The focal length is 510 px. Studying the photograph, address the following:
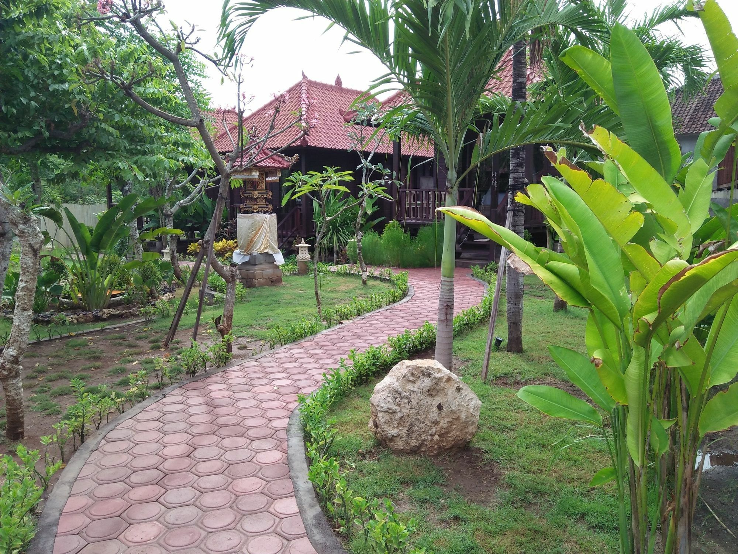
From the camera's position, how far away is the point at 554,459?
9.48ft

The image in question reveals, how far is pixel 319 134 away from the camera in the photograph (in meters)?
15.5

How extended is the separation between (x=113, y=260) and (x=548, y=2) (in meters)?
7.03

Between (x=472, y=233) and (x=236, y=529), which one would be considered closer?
(x=236, y=529)

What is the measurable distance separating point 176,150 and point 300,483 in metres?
6.51

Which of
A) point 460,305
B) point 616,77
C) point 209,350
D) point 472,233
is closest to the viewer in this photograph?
point 616,77

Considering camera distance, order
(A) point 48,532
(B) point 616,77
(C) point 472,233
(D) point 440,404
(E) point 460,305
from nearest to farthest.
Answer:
(B) point 616,77 < (A) point 48,532 < (D) point 440,404 < (E) point 460,305 < (C) point 472,233

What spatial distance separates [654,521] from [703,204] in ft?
4.17

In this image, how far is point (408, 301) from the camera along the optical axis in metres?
8.85

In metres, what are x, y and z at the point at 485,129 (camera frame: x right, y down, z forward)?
(1.13, -1.43, 4.90)

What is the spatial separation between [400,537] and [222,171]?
4142 millimetres

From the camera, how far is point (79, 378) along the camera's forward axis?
4969 millimetres

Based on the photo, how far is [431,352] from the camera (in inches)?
226

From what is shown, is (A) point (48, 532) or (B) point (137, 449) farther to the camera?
(B) point (137, 449)

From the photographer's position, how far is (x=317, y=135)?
1537 centimetres

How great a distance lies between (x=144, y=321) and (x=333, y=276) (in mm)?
5090

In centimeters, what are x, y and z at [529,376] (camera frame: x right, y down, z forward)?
(154, 96, 487)

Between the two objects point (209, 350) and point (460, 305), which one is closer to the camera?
point (209, 350)

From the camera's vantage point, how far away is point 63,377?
5.07 metres

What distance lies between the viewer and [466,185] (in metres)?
14.1

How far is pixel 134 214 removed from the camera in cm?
775

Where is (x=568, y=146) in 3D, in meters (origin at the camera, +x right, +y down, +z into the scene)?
(1.93, -1.26, 4.90)

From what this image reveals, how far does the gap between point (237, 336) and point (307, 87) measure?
12658mm
